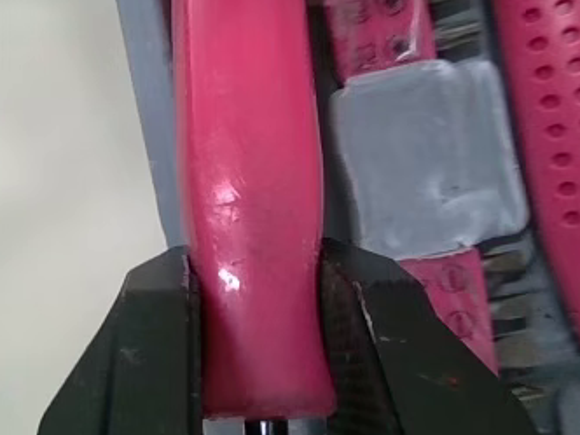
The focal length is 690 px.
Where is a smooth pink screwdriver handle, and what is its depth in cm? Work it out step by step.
Position in the image: (250, 158)
Endpoints: (179, 143), (318, 135)
Span in the image = √((318 - 179)² + (143 - 135)²) = 139 px
Physical span ≈ 2.0 cm
Distance from the camera = focal length × physical span / span in the image = 690 × 2.0 / 139 = 9.9 cm
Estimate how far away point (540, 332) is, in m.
0.119
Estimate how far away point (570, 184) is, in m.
0.111
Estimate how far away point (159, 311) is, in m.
0.075
